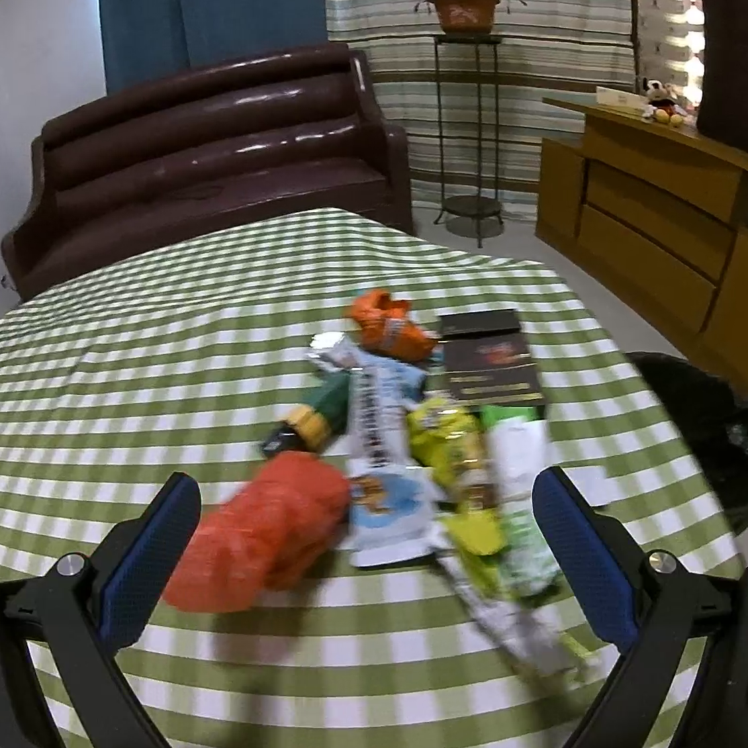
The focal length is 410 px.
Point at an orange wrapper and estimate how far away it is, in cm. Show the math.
Location: (390, 331)
Edges: (350, 309), (434, 345)
Span in the image = sqrt((434 - 350)^2 + (345 - 309)^2) = 91 px
Real span: about 5.9 cm
Depth = focal length * real span / span in the image = 410 * 5.9 / 91 = 26.6 cm
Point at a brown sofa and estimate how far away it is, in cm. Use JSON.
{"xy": [212, 153], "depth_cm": 174.8}
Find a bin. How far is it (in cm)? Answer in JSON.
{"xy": [709, 428], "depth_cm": 34.8}
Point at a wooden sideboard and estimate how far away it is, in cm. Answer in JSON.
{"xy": [689, 254], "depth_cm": 93.7}
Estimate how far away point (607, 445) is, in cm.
20.4
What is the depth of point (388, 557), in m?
0.170
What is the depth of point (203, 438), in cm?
24.0
